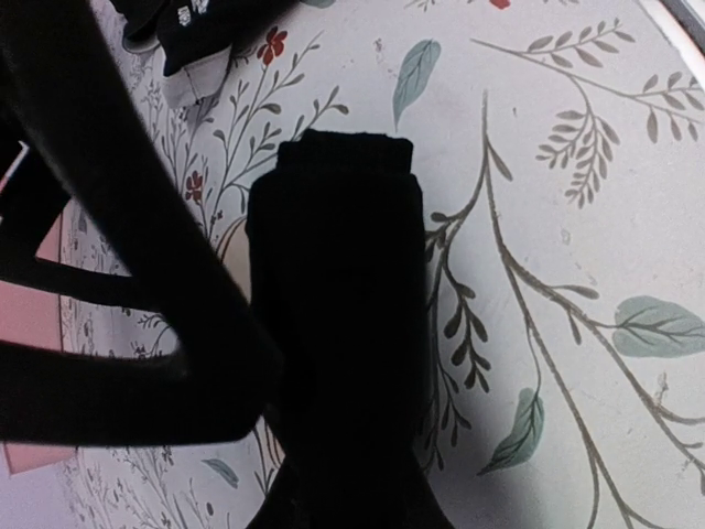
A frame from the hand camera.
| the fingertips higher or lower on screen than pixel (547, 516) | higher |
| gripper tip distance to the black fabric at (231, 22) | 0.164m |
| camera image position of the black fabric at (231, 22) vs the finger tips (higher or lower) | higher |
